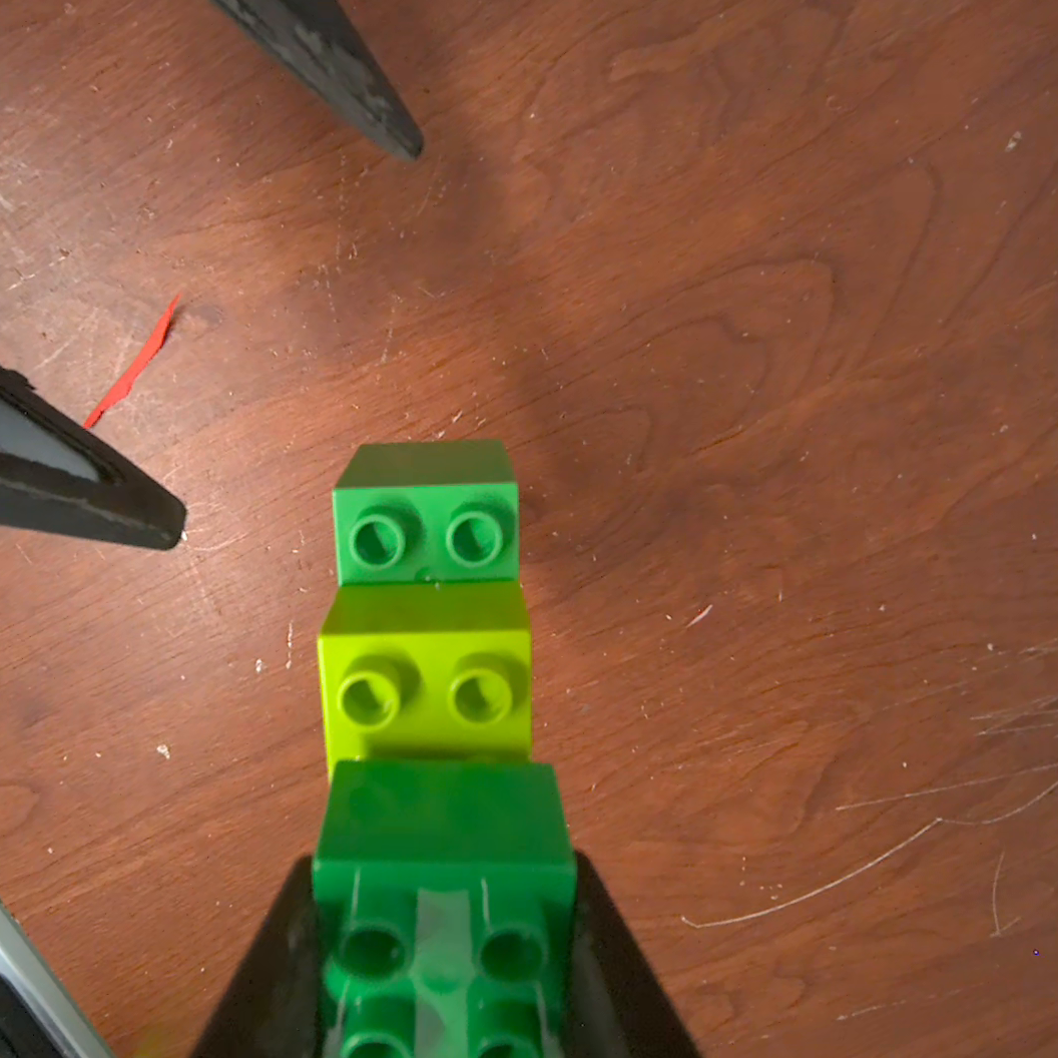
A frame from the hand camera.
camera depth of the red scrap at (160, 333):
23.4 cm
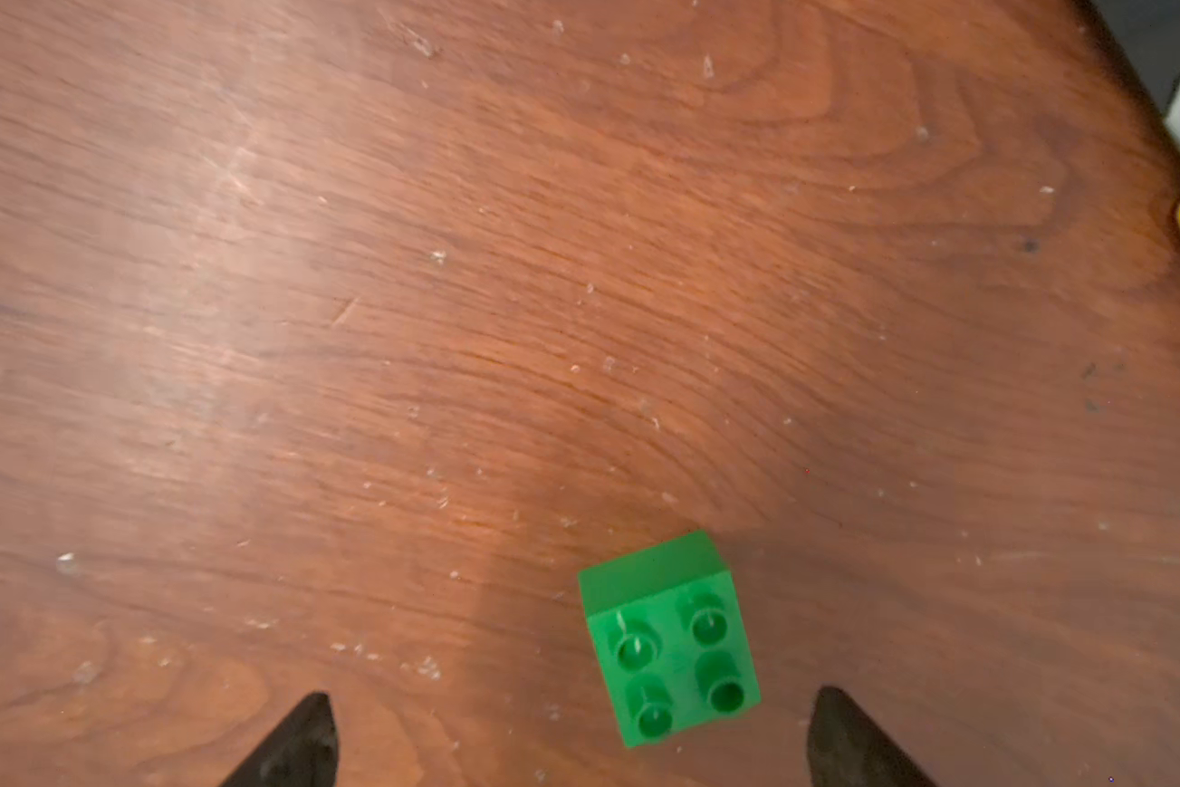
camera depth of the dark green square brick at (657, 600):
12.4 cm
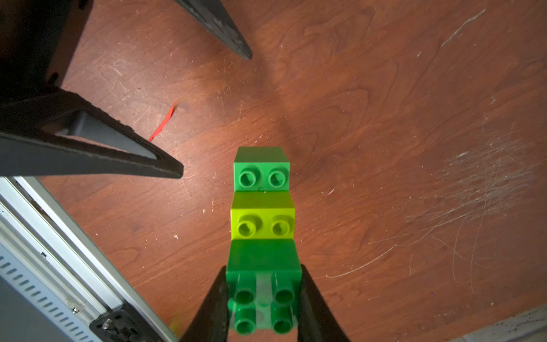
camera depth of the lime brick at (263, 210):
9.4 cm
